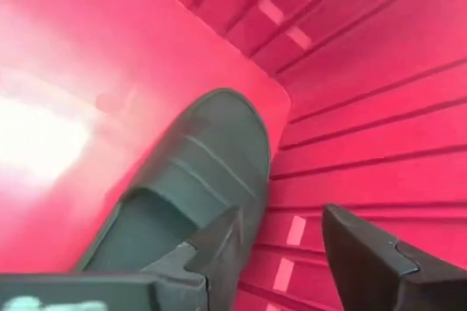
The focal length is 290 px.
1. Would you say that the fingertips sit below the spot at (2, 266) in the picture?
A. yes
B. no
B.
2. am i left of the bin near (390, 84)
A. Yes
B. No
A.
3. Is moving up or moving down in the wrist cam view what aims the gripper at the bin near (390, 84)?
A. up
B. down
A.
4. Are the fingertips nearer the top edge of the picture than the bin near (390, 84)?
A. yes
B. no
B.
